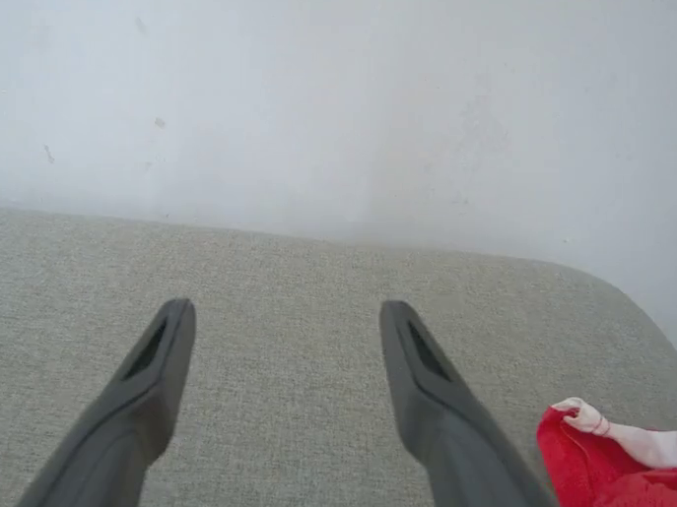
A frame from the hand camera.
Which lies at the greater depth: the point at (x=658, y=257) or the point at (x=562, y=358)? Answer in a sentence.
My answer is the point at (x=658, y=257).
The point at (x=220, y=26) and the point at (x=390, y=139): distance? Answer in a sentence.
The distance is about 186 mm.
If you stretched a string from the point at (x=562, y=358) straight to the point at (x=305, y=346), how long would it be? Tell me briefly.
Just about 174 mm.
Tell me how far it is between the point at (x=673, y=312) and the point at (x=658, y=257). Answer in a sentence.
I'd say 99 mm.
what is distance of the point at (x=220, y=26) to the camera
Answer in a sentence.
It's about 408 mm away.
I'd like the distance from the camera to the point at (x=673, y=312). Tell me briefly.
About 613 mm from the camera.
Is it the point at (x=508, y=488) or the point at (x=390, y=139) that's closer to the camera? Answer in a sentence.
The point at (x=508, y=488) is in front.
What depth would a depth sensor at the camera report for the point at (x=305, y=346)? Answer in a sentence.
It's roughly 303 mm from the lens.
